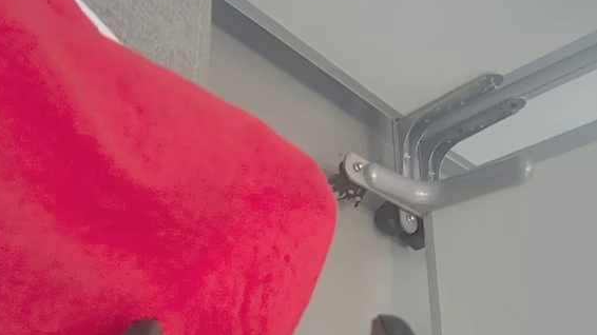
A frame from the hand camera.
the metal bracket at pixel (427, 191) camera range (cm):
85.1
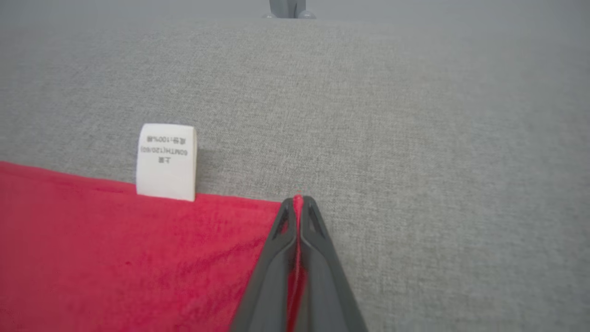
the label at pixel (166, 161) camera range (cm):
9.5
